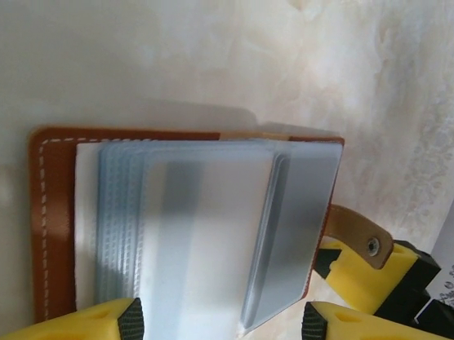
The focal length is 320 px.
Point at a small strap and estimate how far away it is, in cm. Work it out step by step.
Location: (365, 236)
Edges: (349, 247), (367, 220)
Size in the image = √((367 - 349)² + (247 - 220)²) = 32 px
Real size ≈ 1.9 cm
Distance from the camera = focal length × real size / size in the image = 320 × 1.9 / 32 = 19.0 cm
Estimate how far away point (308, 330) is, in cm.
9.0
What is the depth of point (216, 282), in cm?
12.4
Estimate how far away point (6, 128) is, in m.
0.070
